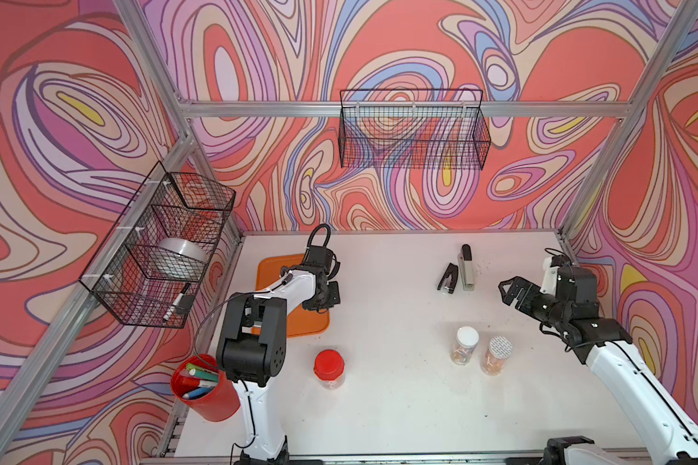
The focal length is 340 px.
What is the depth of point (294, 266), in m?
0.772
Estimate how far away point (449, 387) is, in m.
0.881
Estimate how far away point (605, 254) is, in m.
1.054
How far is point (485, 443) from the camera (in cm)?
80.1
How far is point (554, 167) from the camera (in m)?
1.082
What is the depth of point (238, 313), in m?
0.549
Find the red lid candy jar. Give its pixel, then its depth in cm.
(328, 364), 82.1 cm
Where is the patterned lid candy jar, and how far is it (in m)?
(500, 348), 0.821 m
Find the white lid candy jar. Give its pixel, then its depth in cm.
(468, 337), 84.3 cm
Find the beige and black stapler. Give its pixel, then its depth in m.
(465, 258), 1.091 m
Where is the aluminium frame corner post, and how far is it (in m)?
(604, 157), 1.018 m
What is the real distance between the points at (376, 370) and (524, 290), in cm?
43.4
